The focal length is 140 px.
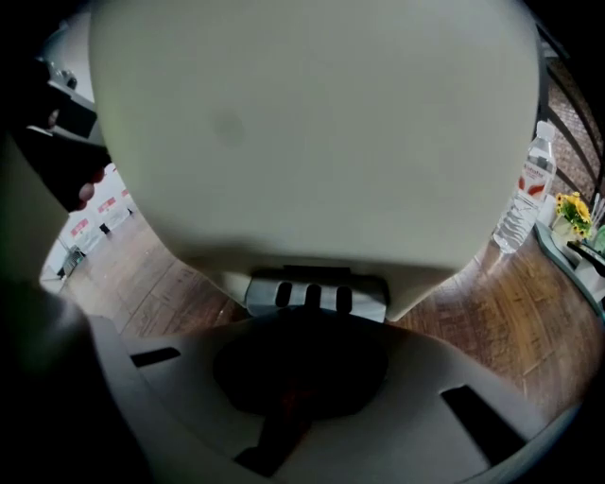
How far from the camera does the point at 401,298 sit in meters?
0.080

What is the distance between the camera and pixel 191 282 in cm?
17.3

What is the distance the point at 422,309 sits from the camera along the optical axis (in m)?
0.108

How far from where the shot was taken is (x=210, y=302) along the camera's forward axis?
0.482 ft

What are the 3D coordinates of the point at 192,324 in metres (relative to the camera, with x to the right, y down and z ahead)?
(-0.125, 0.096, 0.124)

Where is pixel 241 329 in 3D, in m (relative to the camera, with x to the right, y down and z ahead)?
(-0.040, 0.058, 0.080)

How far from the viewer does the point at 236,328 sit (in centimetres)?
8.0

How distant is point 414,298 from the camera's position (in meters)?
0.075

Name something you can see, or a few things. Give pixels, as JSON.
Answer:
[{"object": "bottle", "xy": [527, 194]}, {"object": "grey slotted pedal", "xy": [317, 295]}]

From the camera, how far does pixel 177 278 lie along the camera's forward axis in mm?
181

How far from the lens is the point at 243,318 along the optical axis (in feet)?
0.427
